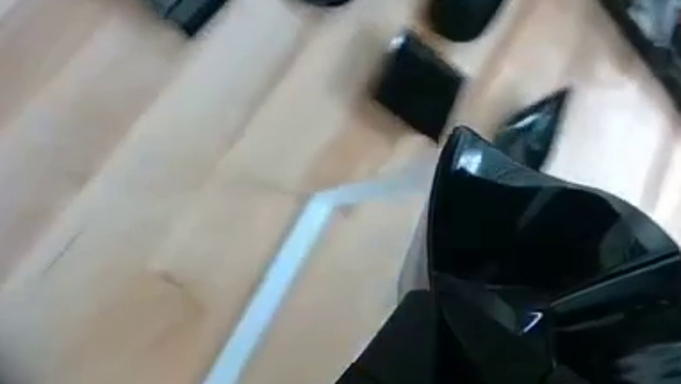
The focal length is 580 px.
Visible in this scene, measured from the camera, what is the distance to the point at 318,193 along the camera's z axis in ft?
1.195

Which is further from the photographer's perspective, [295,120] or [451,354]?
[295,120]

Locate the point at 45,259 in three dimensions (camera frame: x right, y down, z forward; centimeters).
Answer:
(-14.0, 3.3, 29.0)

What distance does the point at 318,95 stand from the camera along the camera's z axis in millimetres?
374

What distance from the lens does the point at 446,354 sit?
0.087m

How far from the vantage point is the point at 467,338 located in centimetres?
8.2

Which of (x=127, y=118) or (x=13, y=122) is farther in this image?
(x=127, y=118)

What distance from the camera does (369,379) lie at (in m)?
0.070

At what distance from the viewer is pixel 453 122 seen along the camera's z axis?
1.396ft

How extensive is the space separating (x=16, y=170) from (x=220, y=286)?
113 mm

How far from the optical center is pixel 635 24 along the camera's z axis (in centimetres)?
52.5

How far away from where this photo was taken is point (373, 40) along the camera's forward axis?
400 millimetres

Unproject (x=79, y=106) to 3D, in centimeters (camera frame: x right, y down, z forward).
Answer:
(-13.0, -4.3, 30.7)

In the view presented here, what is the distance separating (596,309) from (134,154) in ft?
0.818

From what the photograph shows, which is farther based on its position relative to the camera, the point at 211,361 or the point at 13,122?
the point at 211,361

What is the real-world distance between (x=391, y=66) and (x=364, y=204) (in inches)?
3.74

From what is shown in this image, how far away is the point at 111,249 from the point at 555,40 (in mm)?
388
